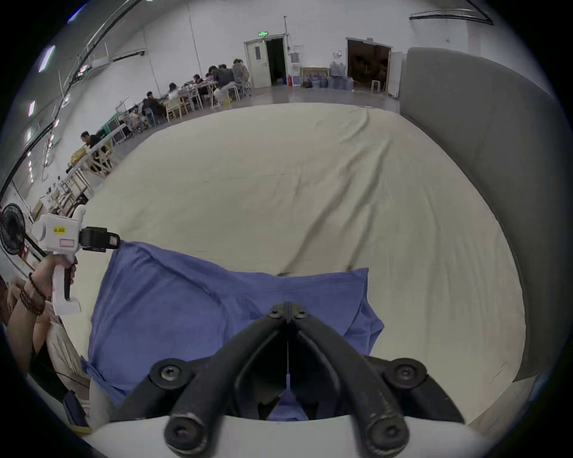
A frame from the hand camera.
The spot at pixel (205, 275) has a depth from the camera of 10 in.
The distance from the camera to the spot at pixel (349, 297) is 8 in.
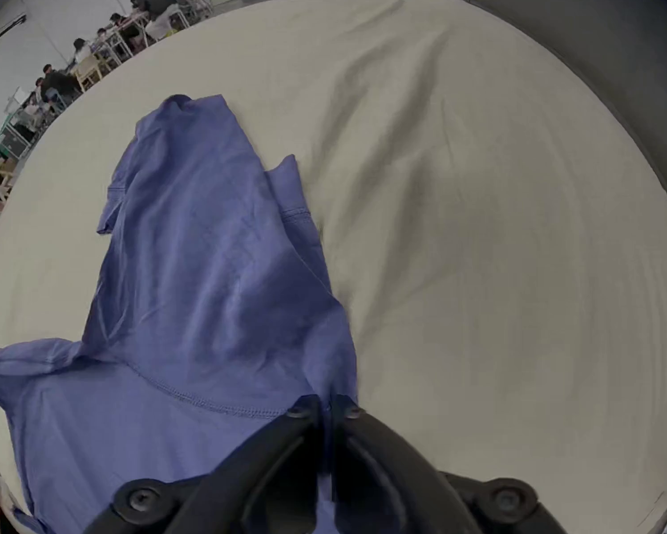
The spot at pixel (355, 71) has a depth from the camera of 9 in.
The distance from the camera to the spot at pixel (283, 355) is 7 in.
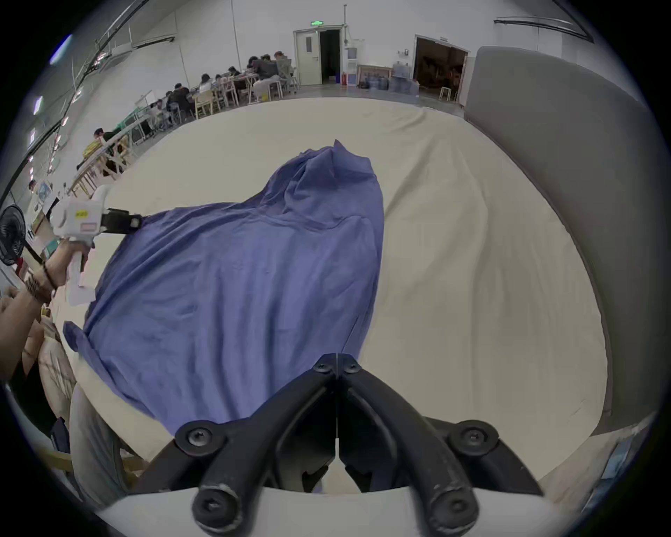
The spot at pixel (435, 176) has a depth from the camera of 14 in.
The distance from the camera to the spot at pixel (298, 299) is 8 in.
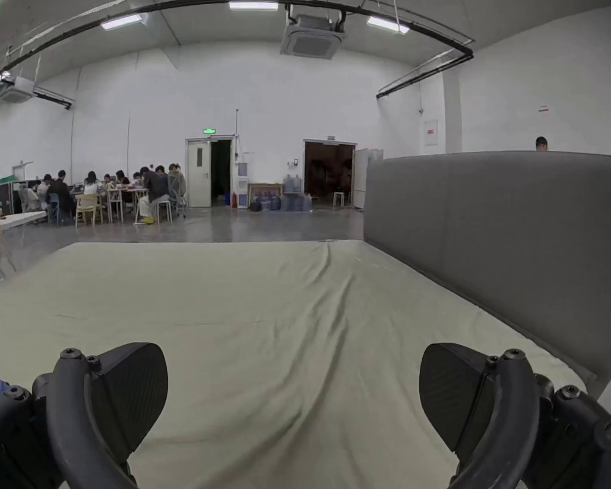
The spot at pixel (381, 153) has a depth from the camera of 251 in.
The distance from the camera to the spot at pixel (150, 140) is 233 in.
